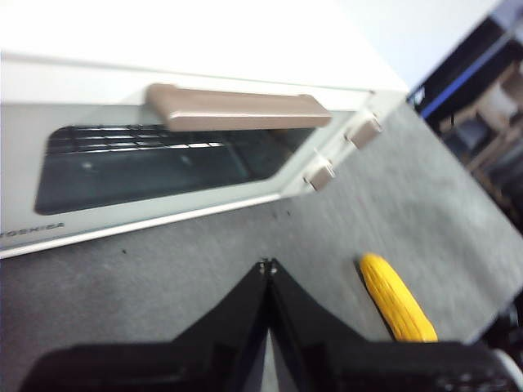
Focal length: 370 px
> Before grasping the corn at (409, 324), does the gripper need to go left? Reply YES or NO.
NO
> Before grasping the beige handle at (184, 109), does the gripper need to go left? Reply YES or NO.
YES
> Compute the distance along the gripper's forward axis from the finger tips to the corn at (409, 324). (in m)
0.246m
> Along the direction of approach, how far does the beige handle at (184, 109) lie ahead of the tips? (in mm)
90mm
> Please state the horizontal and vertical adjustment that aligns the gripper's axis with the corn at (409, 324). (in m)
right by 0.163m; down by 0.219m
